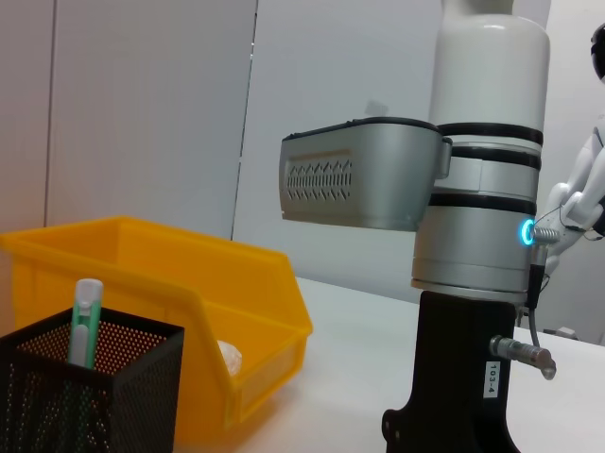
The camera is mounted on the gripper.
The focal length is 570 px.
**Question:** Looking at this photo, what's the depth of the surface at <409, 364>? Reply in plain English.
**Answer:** It's roughly 60.0 cm from the lens.

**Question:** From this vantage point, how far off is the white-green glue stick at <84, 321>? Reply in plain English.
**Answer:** 34.0 cm or so.

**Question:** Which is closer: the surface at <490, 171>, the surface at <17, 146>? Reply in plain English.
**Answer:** Should be the surface at <490, 171>.

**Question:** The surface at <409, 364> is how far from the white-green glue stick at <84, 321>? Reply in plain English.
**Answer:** Just about 36.6 cm.

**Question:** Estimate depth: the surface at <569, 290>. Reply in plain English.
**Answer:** The depth is 235.0 cm.

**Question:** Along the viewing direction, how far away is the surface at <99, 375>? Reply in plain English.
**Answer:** Depth: 27.5 cm.

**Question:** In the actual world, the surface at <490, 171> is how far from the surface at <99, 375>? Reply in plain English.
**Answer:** They're about 20.8 cm apart.

